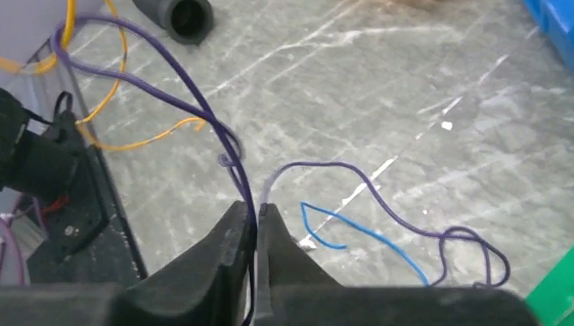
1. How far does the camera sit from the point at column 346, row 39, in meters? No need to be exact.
0.37 meters
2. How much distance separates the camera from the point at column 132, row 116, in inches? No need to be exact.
19 inches
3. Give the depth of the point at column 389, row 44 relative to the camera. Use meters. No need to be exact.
0.35 meters
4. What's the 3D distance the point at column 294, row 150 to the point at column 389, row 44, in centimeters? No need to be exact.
11 centimeters
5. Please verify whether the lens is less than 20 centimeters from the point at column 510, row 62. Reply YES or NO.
NO
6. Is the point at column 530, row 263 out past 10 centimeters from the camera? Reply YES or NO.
YES
